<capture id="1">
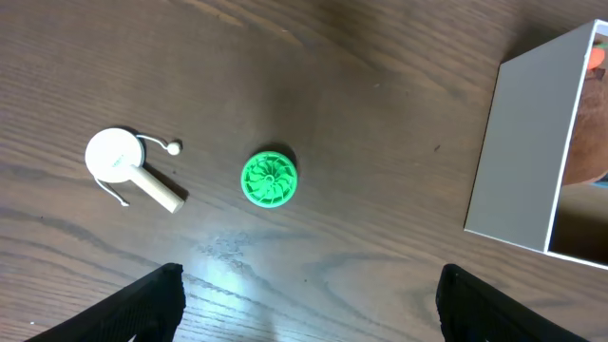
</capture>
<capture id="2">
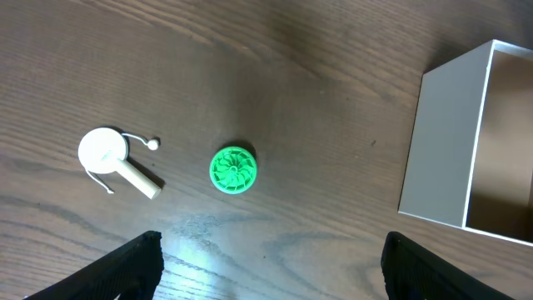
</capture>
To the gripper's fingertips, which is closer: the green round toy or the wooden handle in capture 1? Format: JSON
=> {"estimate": "green round toy"}
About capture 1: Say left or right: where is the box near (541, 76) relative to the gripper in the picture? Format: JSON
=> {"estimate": "right"}
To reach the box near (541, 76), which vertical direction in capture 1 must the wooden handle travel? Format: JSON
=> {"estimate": "up"}
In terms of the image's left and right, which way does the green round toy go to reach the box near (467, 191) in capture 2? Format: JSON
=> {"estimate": "right"}
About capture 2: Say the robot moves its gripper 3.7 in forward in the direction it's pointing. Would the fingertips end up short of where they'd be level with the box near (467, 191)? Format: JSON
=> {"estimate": true}
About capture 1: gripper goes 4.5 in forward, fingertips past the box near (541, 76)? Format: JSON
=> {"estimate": false}
